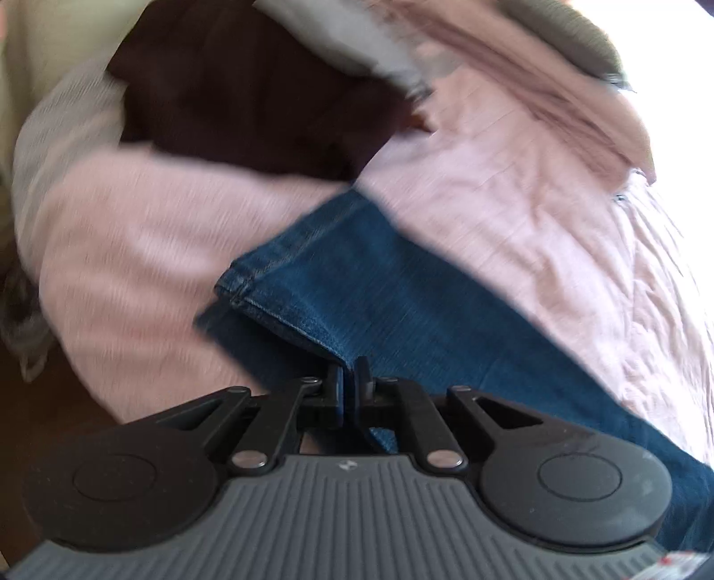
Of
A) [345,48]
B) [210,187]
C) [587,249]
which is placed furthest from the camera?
[587,249]

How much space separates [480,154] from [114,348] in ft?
1.363

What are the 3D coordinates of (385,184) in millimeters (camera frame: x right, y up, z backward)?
(31, 80, -262)

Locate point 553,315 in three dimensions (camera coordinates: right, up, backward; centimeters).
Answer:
(16.6, -2.7, -23.0)

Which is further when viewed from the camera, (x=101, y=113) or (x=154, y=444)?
(x=101, y=113)

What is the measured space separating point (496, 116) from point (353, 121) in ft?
1.106

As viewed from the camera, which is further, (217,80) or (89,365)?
(217,80)

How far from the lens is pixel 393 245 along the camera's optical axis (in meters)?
0.215

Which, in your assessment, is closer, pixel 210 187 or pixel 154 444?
pixel 154 444

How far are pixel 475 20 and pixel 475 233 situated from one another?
644mm

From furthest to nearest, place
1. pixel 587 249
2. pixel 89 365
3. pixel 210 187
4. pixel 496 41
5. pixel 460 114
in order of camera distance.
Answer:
pixel 496 41
pixel 460 114
pixel 587 249
pixel 210 187
pixel 89 365

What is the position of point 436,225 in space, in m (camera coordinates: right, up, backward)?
(0.068, 0.043, -0.245)

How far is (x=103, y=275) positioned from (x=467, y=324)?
221 mm

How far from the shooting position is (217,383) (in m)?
0.141

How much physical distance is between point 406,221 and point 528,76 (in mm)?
580

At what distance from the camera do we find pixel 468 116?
41.9 centimetres

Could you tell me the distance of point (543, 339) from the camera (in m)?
0.207

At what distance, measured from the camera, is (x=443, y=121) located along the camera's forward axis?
38.8 cm

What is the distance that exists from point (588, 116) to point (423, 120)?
1.482ft

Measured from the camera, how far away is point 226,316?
15.7cm

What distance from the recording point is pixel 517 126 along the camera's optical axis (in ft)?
1.522

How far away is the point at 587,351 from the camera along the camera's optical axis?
0.718 feet

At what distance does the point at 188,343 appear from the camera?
0.485 feet
